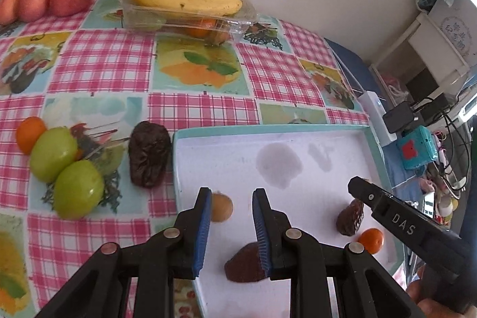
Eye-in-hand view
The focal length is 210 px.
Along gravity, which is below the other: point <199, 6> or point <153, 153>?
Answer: Point <153, 153>
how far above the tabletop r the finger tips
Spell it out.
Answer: Fifty-six millimetres
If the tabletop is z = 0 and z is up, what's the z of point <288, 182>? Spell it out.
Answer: Zero millimetres
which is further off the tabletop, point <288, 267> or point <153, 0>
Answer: Point <288, 267>
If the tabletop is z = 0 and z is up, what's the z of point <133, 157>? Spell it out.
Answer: Twenty millimetres
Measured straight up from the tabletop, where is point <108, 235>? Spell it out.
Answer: Zero millimetres
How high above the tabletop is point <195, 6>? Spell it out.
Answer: Fifty millimetres
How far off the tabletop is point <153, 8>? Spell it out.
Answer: Fifty-one millimetres
